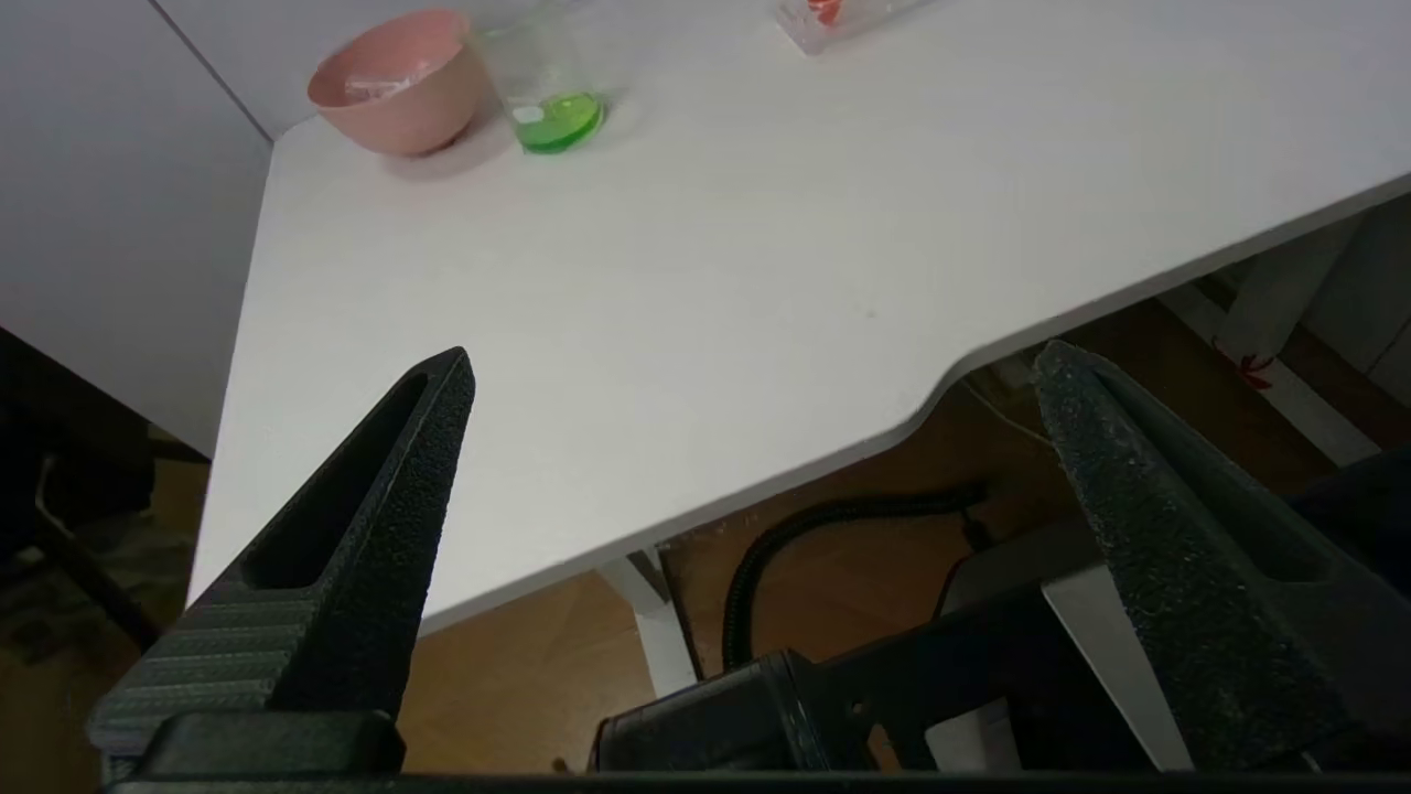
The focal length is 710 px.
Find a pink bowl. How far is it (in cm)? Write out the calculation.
Position in the image: (428, 86)
Opposite edges: (333, 124), (473, 54)
Apparent span = sqrt((473 - 333)^2 + (124 - 54)^2) = 157 px
True span: about 12.5 cm
Distance = focal length * true span / apparent span = 710 * 12.5 / 157 = 56.5 cm
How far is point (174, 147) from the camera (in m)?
0.713
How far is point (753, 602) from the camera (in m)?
1.155
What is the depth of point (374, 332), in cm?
49.5
